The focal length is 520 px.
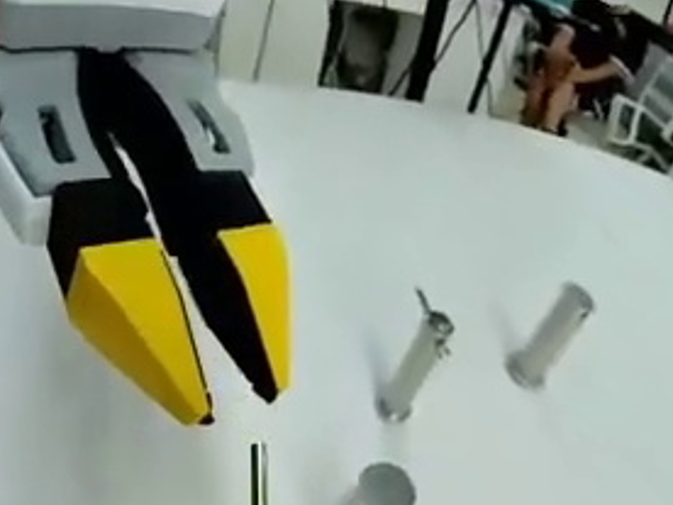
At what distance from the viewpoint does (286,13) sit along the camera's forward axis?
76.91 inches

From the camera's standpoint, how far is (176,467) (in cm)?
19.0

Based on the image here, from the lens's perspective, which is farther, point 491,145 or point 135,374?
point 491,145

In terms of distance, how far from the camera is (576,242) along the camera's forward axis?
430mm

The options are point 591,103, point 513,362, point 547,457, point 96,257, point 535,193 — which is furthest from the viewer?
point 591,103

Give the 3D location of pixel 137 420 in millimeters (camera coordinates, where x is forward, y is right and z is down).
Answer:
(202, -85, 71)

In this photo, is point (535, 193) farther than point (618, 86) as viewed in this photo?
No

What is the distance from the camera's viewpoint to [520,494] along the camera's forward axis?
22.0 centimetres

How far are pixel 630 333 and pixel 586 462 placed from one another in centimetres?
14.8

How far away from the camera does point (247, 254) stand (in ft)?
0.447

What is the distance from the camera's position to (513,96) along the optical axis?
2.206 m

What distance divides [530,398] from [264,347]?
20.0 cm

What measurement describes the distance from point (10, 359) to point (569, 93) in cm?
224.1

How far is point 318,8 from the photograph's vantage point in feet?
6.354

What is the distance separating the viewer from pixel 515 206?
44.5 centimetres

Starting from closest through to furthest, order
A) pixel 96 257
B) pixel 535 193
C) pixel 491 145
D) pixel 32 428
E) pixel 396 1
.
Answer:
pixel 96 257 → pixel 32 428 → pixel 535 193 → pixel 491 145 → pixel 396 1

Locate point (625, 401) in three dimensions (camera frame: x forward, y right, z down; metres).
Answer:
(0.291, 0.193, 0.082)

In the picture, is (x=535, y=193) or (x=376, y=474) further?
(x=535, y=193)

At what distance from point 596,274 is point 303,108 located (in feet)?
1.005

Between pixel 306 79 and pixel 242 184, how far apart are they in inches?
81.77

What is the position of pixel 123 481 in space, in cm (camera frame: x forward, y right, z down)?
(17.8, -8.4, 9.0)

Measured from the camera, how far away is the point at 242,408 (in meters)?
0.221

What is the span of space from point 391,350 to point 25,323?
0.193 meters
